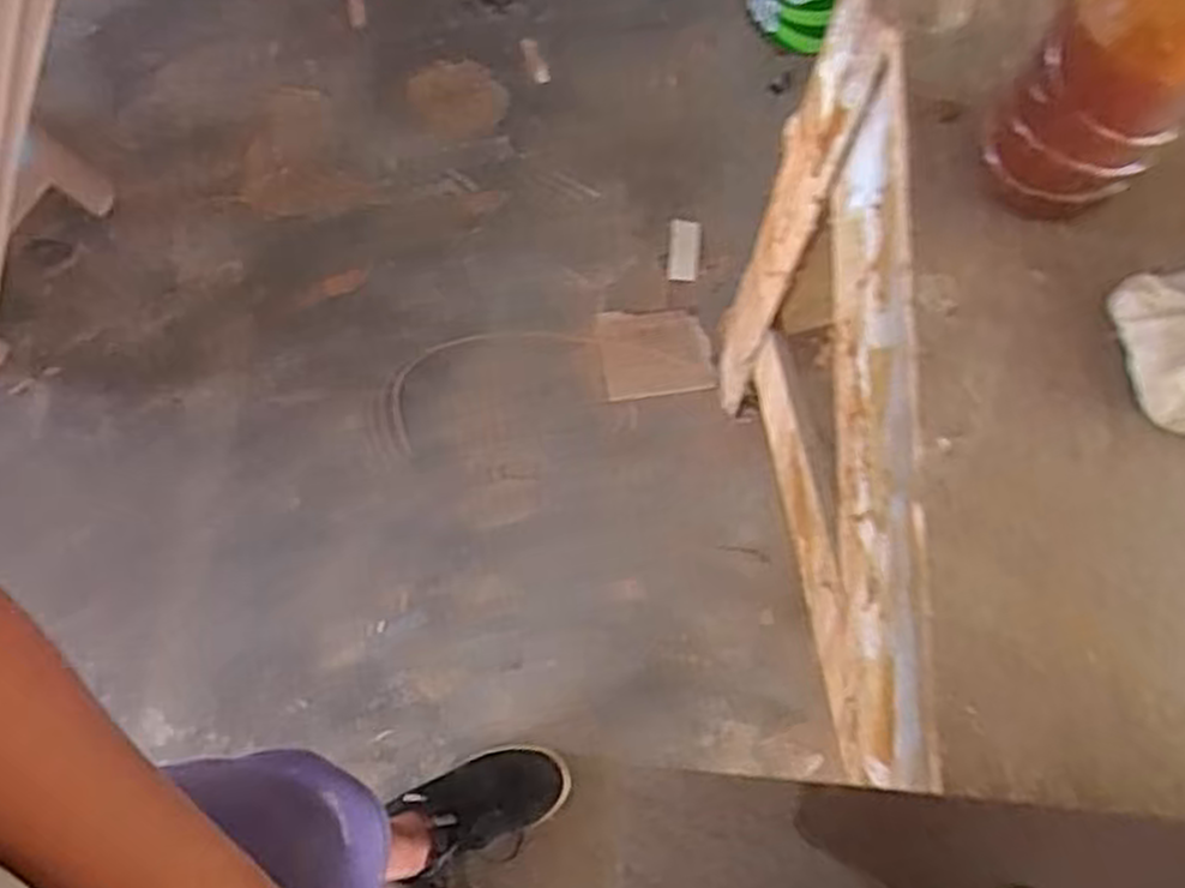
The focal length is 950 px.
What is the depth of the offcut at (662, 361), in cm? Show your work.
Opposite edges: (598, 355), (712, 355)
True size ≈ 16.7 cm
Size in pixels = 712 − 598 = 114 px
Distance = focal length × true size ÷ size in pixels = 950 × 16.7 ÷ 114 = 139.2 cm
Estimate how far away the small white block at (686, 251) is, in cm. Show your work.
Opposite edges: (686, 220), (682, 282)
True size ≈ 9.5 cm
Size in pixels = √((686 − 682)² + (282 − 220)²) = 62 px
Distance = focal length × true size ÷ size in pixels = 950 × 9.5 ÷ 62 = 145.6 cm
